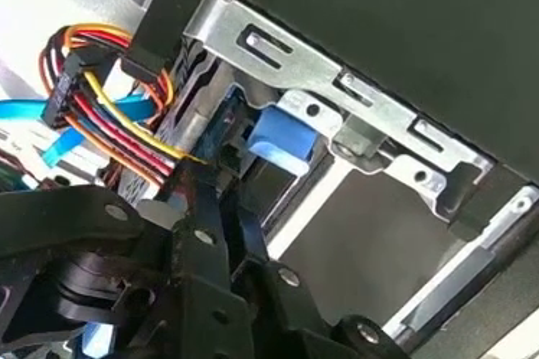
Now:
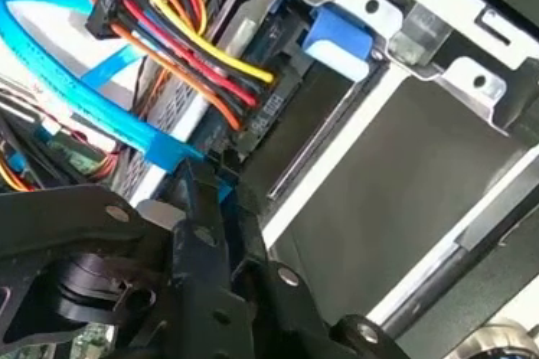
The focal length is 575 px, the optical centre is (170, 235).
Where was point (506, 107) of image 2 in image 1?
[447, 199]
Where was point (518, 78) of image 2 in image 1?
[455, 176]
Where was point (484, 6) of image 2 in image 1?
[416, 117]
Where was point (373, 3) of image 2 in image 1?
[314, 107]
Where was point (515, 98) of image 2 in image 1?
[454, 193]
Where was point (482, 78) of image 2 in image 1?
[422, 173]
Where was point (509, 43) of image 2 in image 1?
[442, 150]
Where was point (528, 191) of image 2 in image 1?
[467, 281]
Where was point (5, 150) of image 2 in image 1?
out of view
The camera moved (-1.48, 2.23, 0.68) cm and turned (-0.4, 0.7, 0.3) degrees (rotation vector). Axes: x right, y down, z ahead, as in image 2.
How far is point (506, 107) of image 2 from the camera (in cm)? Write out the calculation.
In image 1: (447, 199)
Lens distortion: small
With the camera's turn undone = (447, 199) rotated by (0.4, -0.7, -0.3) degrees = (438, 194)
Disparity in y = 194 - 107 = 87 px
Pixels from centre = 194 - 235 = -41 px
Depth = (focal length * move down - pixels from centre * move ahead) / disparity = (575 * 2.23 - (-41) * 0.68) / 87 = (1282.25 - (-27.88)) / 87 = 1310.13 / 87 = 15.1 cm
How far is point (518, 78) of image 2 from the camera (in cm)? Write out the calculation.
In image 1: (455, 176)
Lens distortion: small
With the camera's turn undone = (455, 176) rotated by (0.4, -0.7, -0.3) degrees = (446, 171)
Disparity in y = 171 - 78 = 93 px
Pixels from centre = 171 - 235 = -64 px
Depth = (focal length * move down - pixels from centre * move ahead) / disparity = (575 * 2.23 - (-64) * 0.68) / 93 = (1282.25 - (-43.52)) / 93 = 1325.77 / 93 = 14.3 cm
